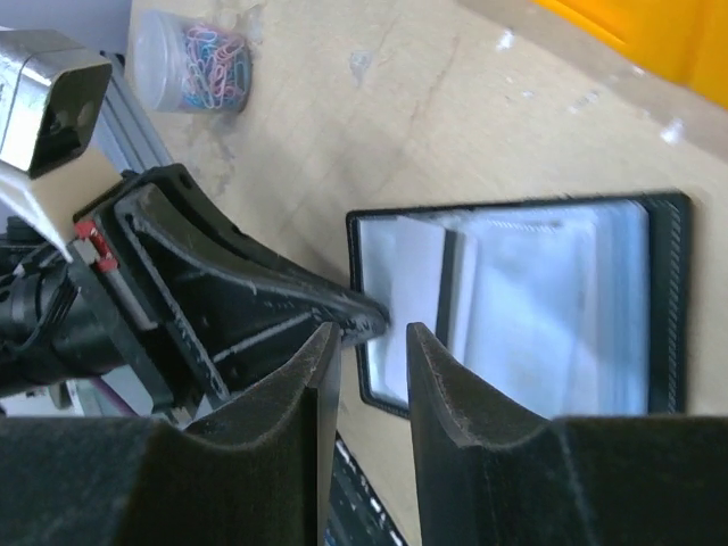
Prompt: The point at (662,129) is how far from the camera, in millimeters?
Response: 147 mm.

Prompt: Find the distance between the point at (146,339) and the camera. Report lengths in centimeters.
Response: 20.2 cm.

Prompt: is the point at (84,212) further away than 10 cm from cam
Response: Yep.

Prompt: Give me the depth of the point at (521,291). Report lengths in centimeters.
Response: 17.9 cm.

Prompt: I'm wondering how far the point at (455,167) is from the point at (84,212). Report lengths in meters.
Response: 0.149 m.

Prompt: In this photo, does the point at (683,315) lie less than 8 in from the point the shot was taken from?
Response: Yep.

